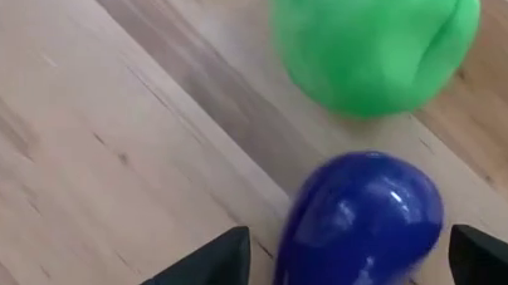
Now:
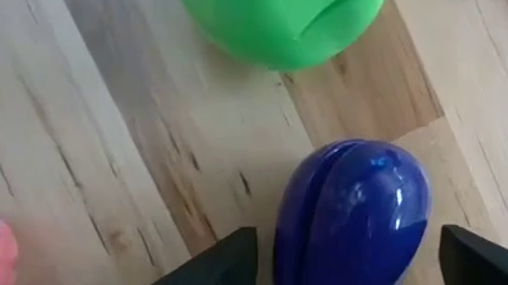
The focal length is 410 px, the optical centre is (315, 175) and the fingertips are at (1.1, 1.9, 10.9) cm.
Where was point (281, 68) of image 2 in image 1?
[406, 111]
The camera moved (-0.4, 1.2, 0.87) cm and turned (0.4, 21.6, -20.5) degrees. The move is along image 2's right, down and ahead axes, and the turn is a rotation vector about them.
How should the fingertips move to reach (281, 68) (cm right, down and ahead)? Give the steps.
Same point in image 1: (406, 111)
Lens distortion: small
With the camera's turn undone = (406, 111) rotated by (-0.4, -21.6, 20.5) degrees = (269, 123)
Parallax in y = 123 − 68 = 55 px
Pixels from centre = 123 − 175 = -52 px
Depth = (focal length × move down − pixels from centre × move ahead) / parallax = (410 × 1.2 − (-52) × 0.87) / 55 = (492 − (-45.24)) / 55 = 537.24 / 55 = 9.8 cm
Right of the camera = (x − centre x) × depth / focal length = (281 − 315) × 9.8 / 410 = -0.8 cm
Down from the camera = (y − centre y) × depth / focal length = (68 − 175) × 9.8 / 410 = -2.6 cm
From the fingertips = (right, down, depth) − fingertips = (-0.8, -2.6, 9.8) − (1.1, 1.9, 10.9) = (-1.9, -4.5, -1.1) cm
Would closing now pinch that exact spot? no
